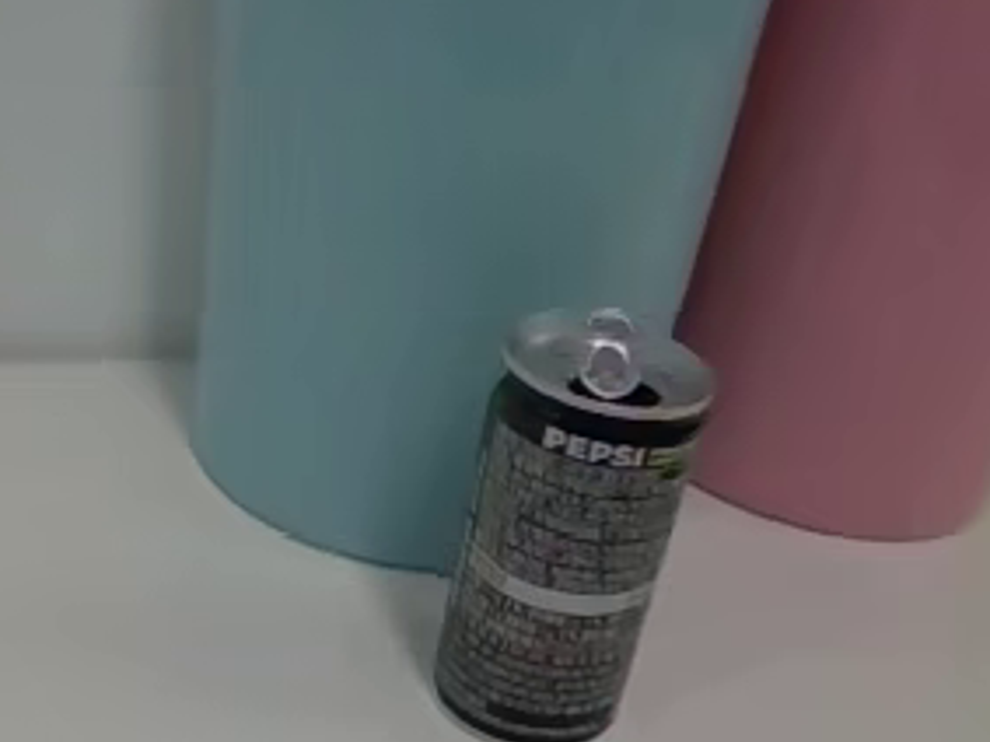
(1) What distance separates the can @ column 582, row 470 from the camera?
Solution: Around 0.317 m.
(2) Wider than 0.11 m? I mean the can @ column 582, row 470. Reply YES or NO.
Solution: NO.
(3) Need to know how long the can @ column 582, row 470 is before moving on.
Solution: Around 0.113 m.
